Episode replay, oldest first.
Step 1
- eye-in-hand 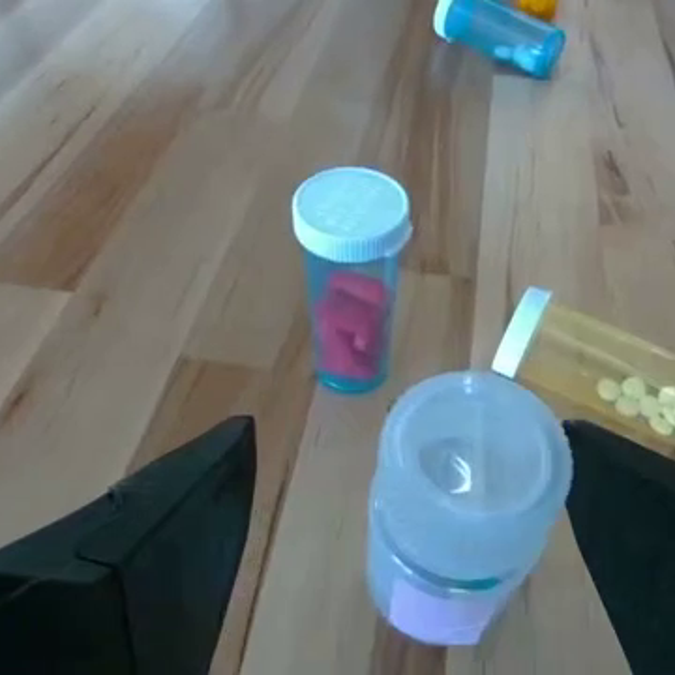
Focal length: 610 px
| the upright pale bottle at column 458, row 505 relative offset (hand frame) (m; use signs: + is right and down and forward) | 0.004, 0.000, -0.017 |
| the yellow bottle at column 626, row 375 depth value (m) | 0.169 |
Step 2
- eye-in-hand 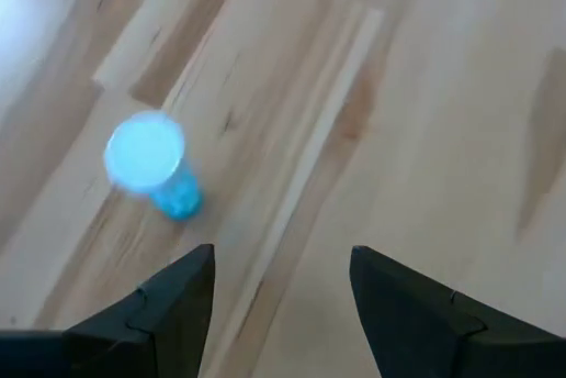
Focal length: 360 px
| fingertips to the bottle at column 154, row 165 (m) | 0.056 |
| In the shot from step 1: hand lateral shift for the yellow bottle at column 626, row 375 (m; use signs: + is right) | 0.063 |
